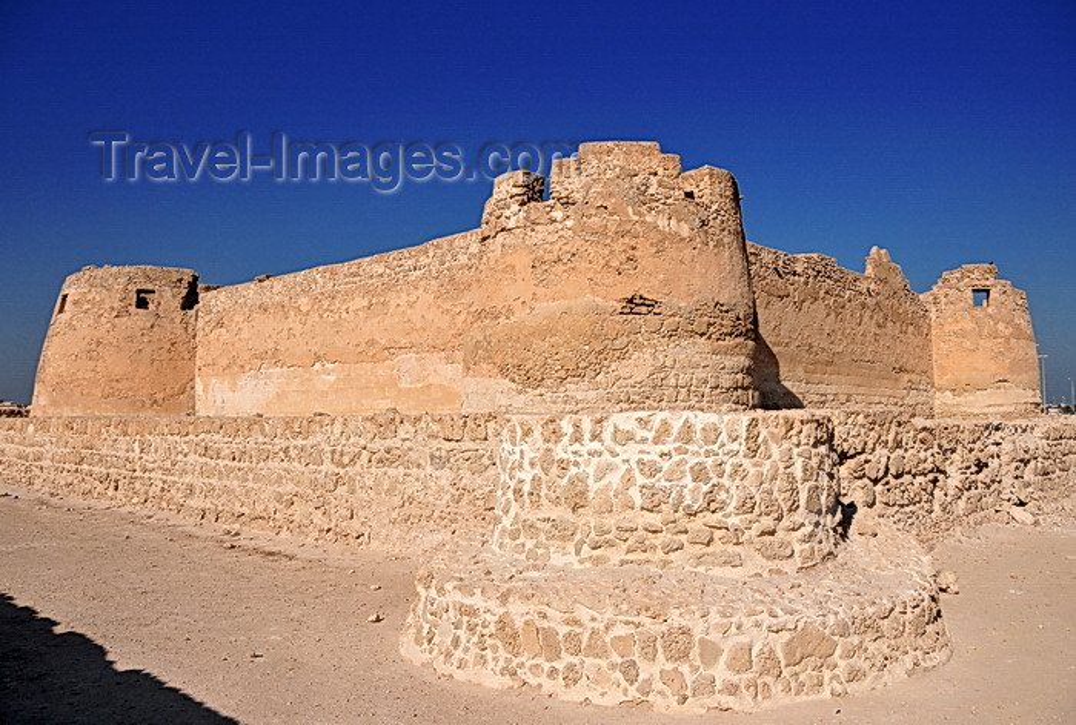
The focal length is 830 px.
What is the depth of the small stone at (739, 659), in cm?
450.0
